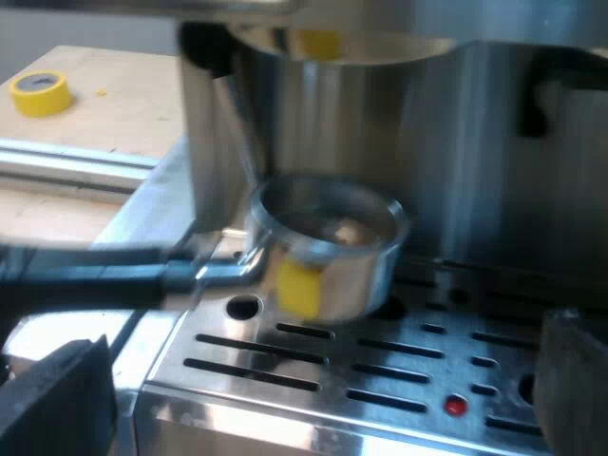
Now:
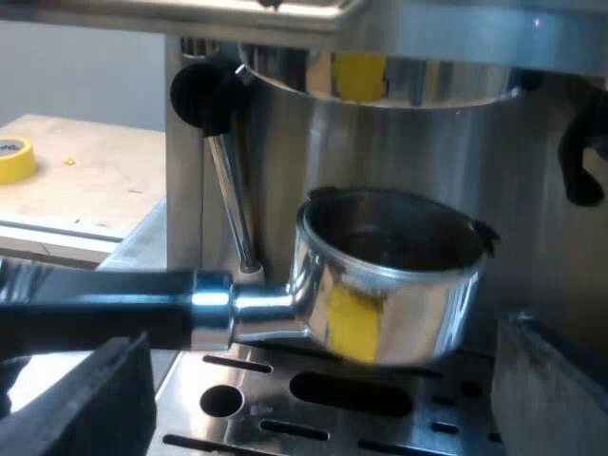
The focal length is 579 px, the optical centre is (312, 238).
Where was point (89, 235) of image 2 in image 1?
[124, 164]
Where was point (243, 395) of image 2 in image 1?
[262, 301]
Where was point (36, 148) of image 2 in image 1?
[70, 81]
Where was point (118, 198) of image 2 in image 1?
[149, 126]
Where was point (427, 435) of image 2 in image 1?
[418, 334]
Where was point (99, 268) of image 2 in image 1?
[133, 196]
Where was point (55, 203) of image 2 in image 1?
[92, 134]
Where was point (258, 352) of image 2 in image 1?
hidden
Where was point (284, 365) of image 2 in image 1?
hidden
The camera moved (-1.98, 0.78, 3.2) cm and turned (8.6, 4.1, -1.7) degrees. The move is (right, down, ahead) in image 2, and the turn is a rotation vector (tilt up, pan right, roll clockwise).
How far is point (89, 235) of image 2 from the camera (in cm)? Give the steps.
In image 1: (124, 164)
Lens distortion: small
Corrected for the turn = (124, 164) rotated by (-8.6, -4.1, 1.7) degrees = (80, 244)
Shift in x = 80 - 89 = -9 px, too small to triangulate
Depth: about 42.4 cm
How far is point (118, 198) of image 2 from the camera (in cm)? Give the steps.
In image 1: (149, 126)
Lens distortion: small
Corrected for the turn = (149, 126) rotated by (-8.6, -4.1, 1.7) degrees = (109, 207)
Shift in x = 109 - 118 = -9 px, too small to triangulate
Depth: about 52.3 cm
